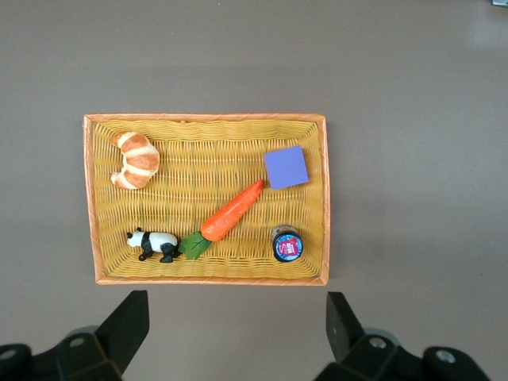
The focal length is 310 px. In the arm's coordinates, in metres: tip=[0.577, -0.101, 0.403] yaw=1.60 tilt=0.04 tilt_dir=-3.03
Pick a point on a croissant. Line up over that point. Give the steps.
Croissant: pixel (141, 159)
Spot straight below the gripper: (252, 217)
Offset right in the picture ≈ -0.181 m
Offset up in the picture ≈ 0.108 m
Picture right, in the arm's axes = (cos(yaw), sin(yaw)) = (cos(1.60), sin(1.60)) = (-0.029, 1.000)
Picture up, in the arm's axes = (-sin(yaw), cos(yaw)) = (-1.000, -0.029)
Move = offset right * picture right + offset up * picture up = -0.181 * (-0.029, 1.000) + 0.108 * (-1.000, -0.029) = (-0.103, -0.184) m
New position = tip + move = (0.577, -0.101) + (-0.103, -0.184) = (0.474, -0.285) m
Distance to move = sqrt((-0.103)^2 + (-0.184)^2) = 0.211 m
Lined up already (within 0.02 m)? 0.211 >= 0.02, so no
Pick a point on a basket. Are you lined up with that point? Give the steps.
Basket: pixel (210, 152)
Spot straight below the gripper: (252, 217)
Offset right in the picture ≈ -0.073 m
Offset up in the picture ≈ 0.120 m
Picture right, in the arm's axes = (cos(yaw), sin(yaw)) = (cos(1.60), sin(1.60)) = (-0.029, 1.000)
Picture up, in the arm's axes = (-sin(yaw), cos(yaw)) = (-1.000, -0.029)
Move = offset right * picture right + offset up * picture up = -0.073 * (-0.029, 1.000) + 0.120 * (-1.000, -0.029) = (-0.118, -0.076) m
New position = tip + move = (0.577, -0.101) + (-0.118, -0.076) = (0.459, -0.177) m
Distance to move = sqrt((-0.118)^2 + (-0.076)^2) = 0.140 m
Lined up (within 0.02 m)? 0.140 >= 0.02, so no
